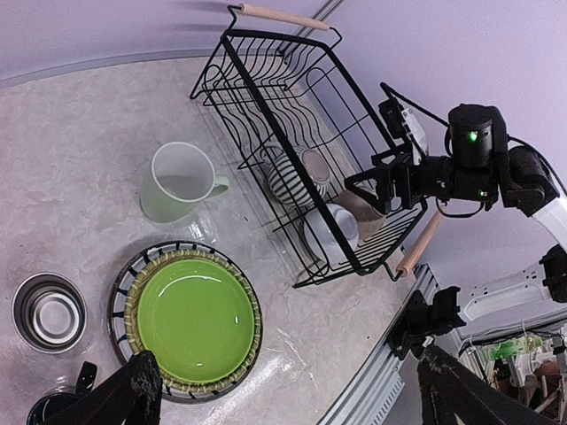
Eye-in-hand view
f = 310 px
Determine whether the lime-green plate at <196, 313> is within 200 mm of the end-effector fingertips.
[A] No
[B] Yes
A
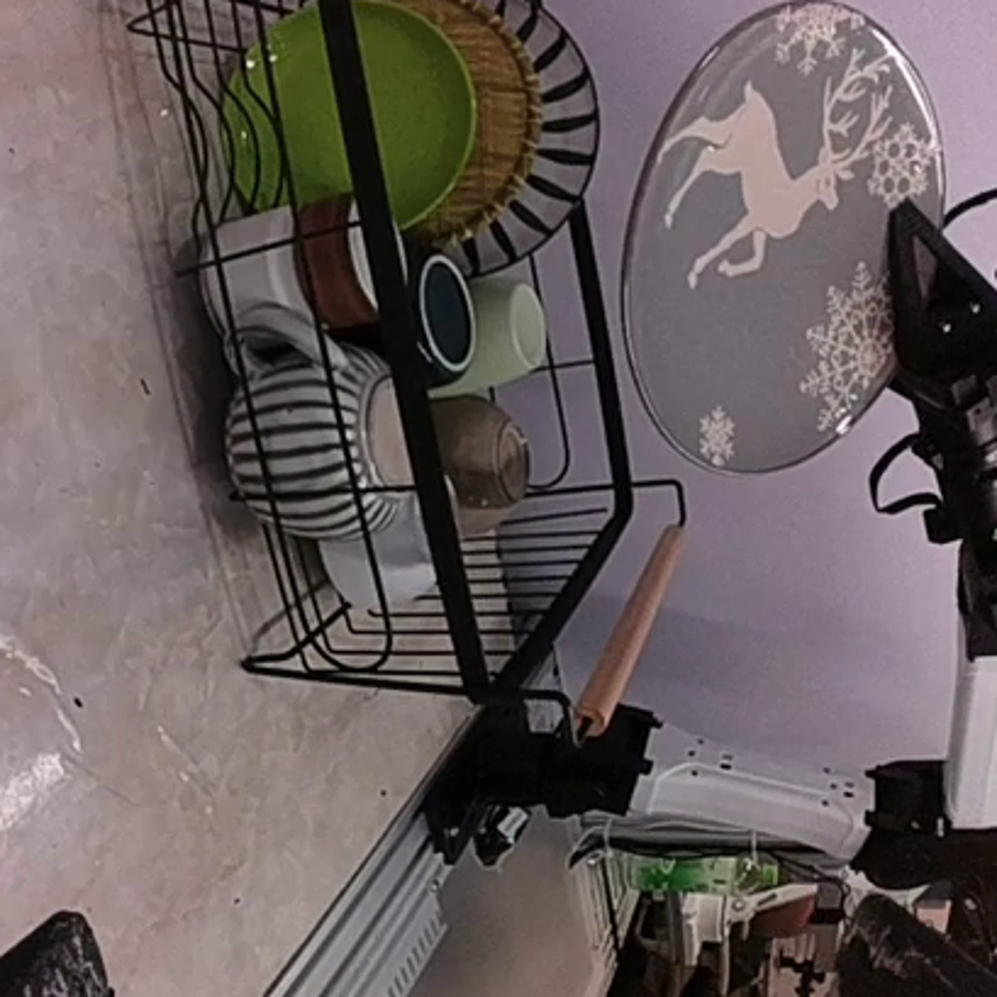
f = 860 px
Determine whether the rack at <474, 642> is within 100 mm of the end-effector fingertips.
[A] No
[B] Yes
A
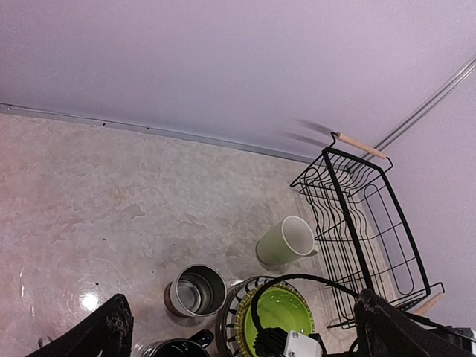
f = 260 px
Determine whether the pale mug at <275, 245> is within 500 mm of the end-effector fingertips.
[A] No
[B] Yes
B
